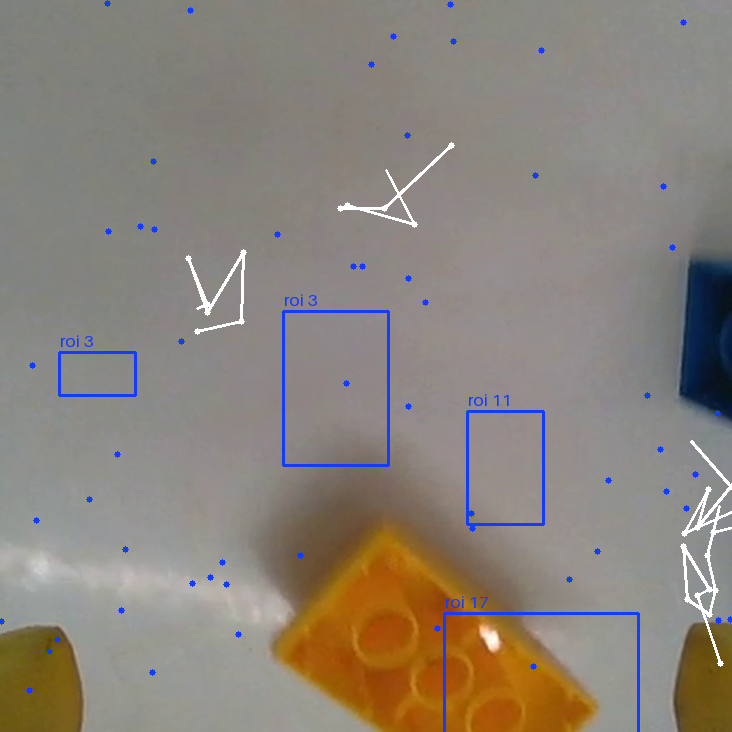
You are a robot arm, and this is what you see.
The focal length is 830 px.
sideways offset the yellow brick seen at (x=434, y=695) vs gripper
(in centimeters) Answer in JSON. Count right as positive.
{"right_cm": 1.2}
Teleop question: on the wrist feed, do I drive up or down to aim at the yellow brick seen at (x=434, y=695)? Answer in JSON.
{"result": "down"}
